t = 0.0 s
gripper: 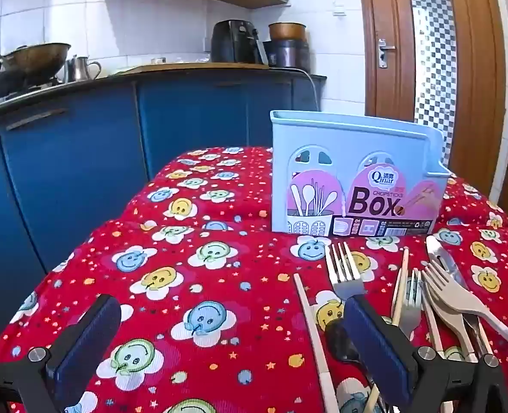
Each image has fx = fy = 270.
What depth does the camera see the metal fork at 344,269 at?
0.200 meters
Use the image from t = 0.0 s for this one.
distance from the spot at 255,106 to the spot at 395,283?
0.999 meters
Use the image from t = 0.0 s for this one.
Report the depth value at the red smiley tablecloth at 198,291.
0.184 meters
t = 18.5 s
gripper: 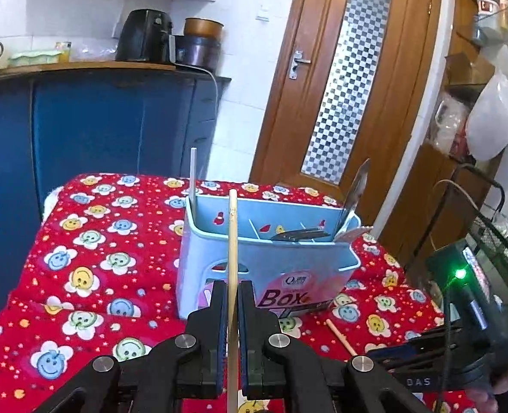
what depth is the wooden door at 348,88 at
1.368 meters
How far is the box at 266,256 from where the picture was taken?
0.213 meters
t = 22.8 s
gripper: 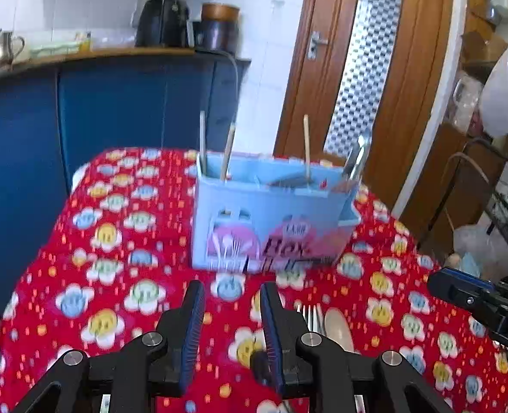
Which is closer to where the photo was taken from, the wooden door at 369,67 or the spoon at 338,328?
the spoon
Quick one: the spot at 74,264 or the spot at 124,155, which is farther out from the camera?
the spot at 124,155
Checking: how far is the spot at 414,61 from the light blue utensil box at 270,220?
1.537 meters
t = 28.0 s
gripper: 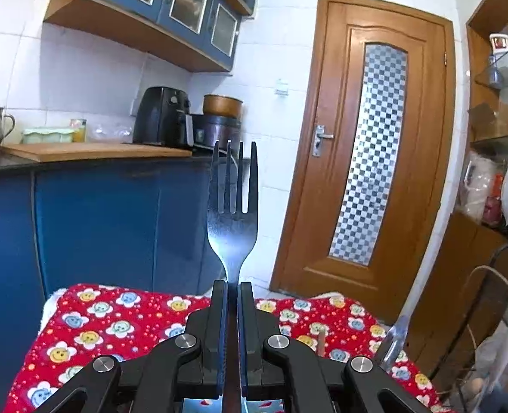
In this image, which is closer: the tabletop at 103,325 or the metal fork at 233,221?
the metal fork
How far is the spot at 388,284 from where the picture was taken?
1.398 meters
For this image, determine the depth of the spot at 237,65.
1.516 meters
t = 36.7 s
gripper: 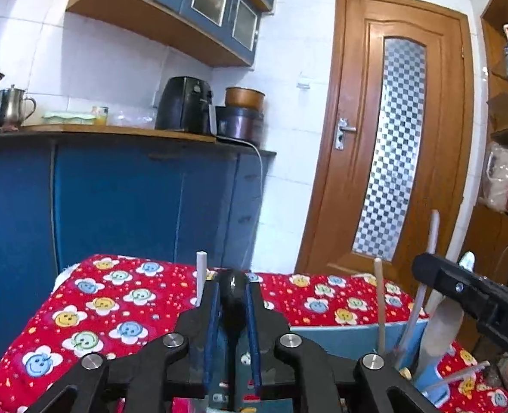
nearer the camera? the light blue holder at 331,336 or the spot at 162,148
the light blue holder at 331,336
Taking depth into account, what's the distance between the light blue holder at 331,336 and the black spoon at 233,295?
0.082 meters
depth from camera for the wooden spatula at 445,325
0.149 meters
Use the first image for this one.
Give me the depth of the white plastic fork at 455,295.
0.149 meters
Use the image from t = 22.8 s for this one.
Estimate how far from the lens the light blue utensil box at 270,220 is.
0.258 meters
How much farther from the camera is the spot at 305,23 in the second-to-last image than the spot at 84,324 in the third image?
1.144 meters
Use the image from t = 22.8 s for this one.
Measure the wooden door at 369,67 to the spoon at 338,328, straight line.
1.519 meters
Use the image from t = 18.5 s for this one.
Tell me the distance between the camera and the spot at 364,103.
1.378 meters
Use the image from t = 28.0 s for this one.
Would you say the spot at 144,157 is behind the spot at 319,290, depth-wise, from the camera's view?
no
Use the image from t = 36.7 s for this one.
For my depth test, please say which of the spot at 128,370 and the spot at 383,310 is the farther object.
the spot at 383,310
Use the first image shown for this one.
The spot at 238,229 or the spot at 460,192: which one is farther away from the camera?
the spot at 460,192
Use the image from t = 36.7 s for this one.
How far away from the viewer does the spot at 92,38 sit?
0.823 meters
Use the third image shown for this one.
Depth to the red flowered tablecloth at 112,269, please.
0.249 meters
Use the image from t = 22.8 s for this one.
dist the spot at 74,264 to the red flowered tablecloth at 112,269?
0.048 meters
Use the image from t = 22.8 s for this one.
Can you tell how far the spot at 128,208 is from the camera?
0.341 meters
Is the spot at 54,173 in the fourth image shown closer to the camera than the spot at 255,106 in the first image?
yes
